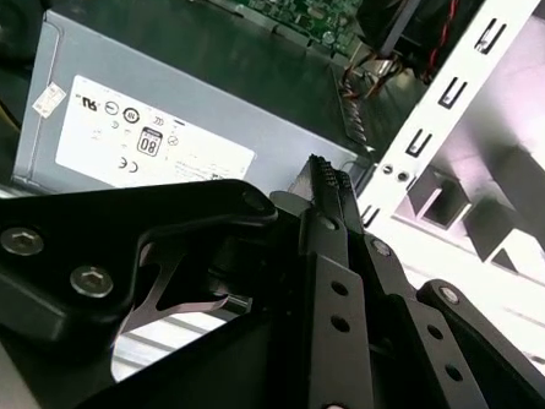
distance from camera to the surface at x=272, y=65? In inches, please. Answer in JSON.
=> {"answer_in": 10.2}
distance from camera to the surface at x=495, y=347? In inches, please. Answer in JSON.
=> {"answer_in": 3.9}
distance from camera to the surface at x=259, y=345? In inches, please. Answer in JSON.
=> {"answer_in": 3.2}
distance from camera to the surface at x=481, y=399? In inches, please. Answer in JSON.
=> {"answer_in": 3.0}
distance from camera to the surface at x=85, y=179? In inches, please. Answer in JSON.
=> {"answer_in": 8.6}
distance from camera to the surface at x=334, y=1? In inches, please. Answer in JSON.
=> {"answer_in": 12.1}
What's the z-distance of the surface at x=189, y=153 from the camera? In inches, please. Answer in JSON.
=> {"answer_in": 8.3}
